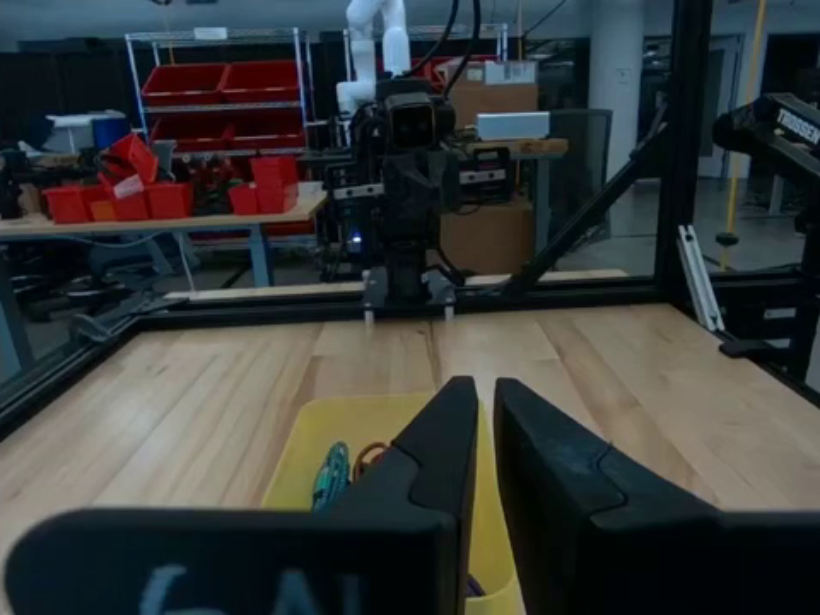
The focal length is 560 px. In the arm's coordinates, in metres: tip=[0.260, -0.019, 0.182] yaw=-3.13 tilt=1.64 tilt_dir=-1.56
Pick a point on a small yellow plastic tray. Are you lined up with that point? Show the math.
Small yellow plastic tray: at (361, 421)
Spot straight below the gripper: below the picture
Offset right in the picture: about -0.077 m
Offset up in the picture: about 0.277 m
Picture right, in the arm's axes = (cos(yaw), sin(yaw)) = (cos(-3.13), sin(-3.13)) = (-1.000, -0.012)
Picture up, in the arm's axes = (-sin(yaw), cos(yaw)) = (0.012, -1.000)
Move = offset right * picture right + offset up * picture up = -0.077 * (-1.000, -0.012) + 0.277 * (0.012, -1.000) = (0.080, -0.276) m
Goal = tip + move = (0.260, -0.019) + (0.080, -0.276) = (0.340, -0.295) m
Distance to move = sqrt(0.080^2 + (-0.276)^2) = 0.287 m
Lined up (within 0.02 m)? 0.287 >= 0.02, so no
